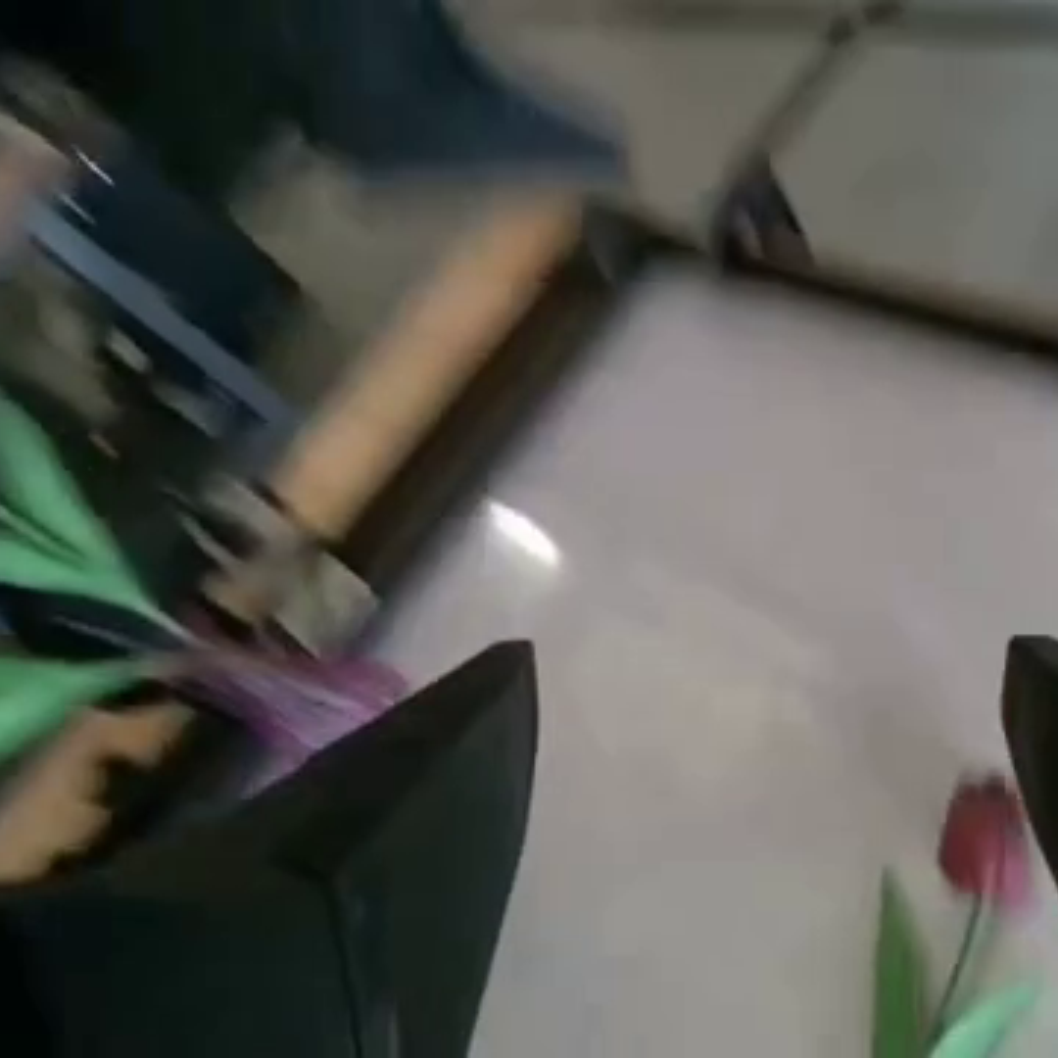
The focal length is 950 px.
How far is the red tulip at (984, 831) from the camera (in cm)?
35.6
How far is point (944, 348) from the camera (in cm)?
49.5
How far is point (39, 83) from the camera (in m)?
0.206
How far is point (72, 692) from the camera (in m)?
0.389
